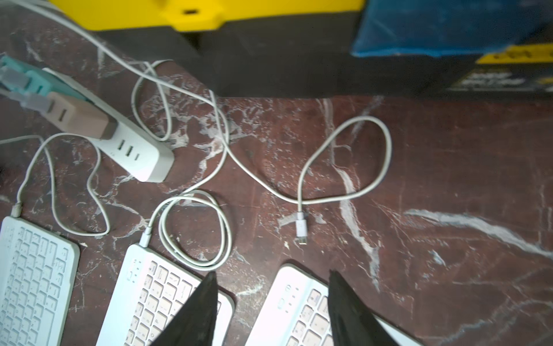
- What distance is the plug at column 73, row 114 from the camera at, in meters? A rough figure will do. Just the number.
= 0.19
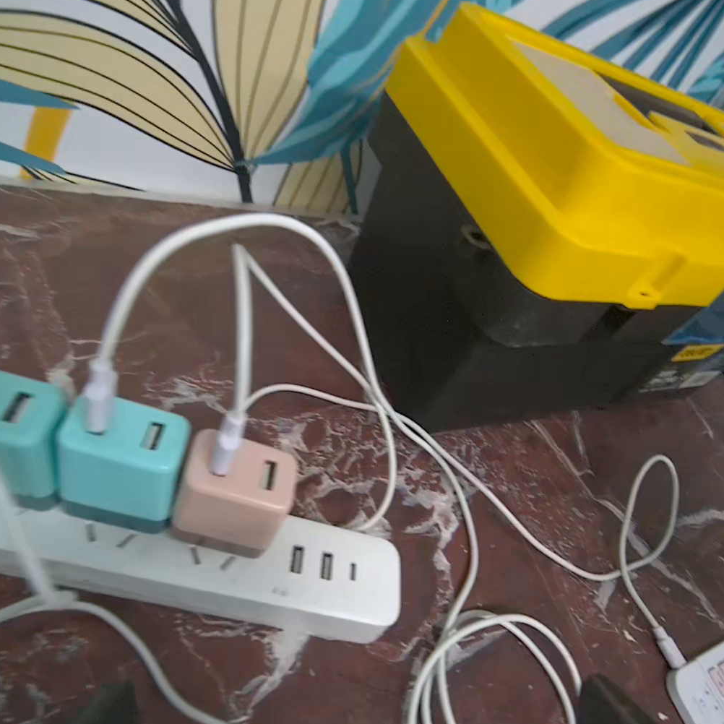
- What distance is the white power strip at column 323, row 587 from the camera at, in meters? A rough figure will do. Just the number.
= 0.22
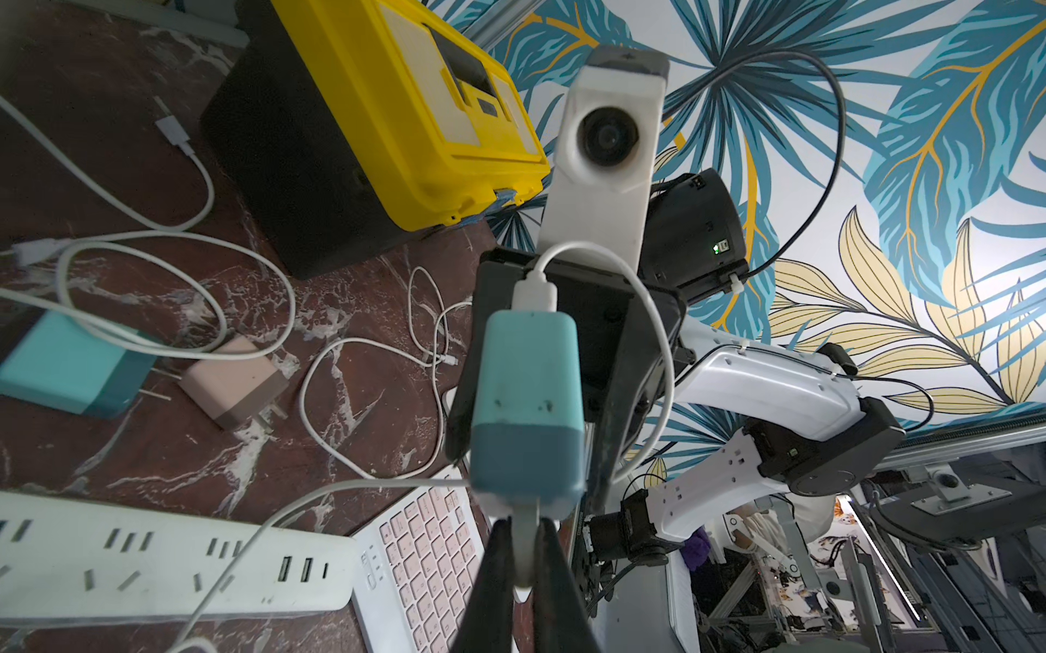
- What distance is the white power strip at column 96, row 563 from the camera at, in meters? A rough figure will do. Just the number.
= 0.16
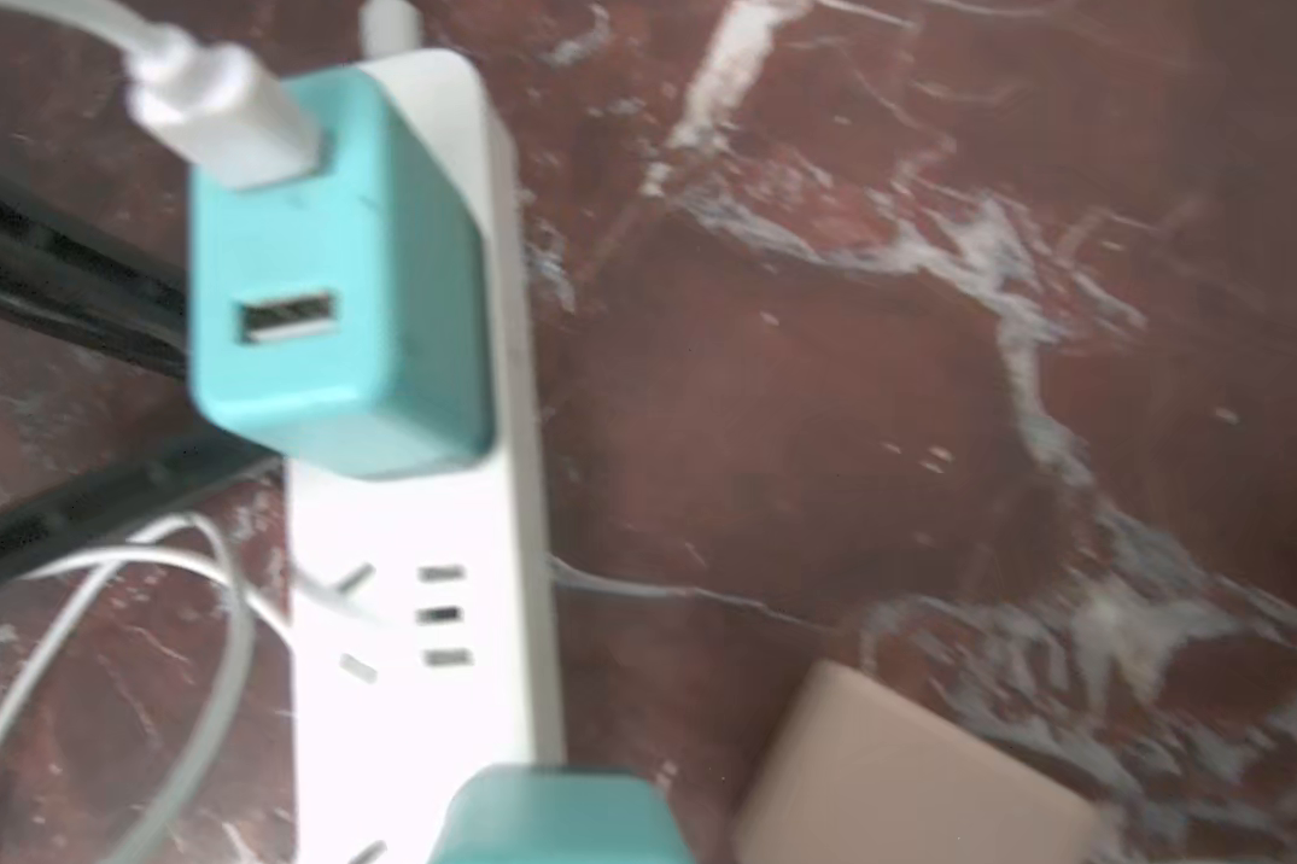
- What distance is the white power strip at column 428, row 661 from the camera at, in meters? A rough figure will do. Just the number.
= 0.13
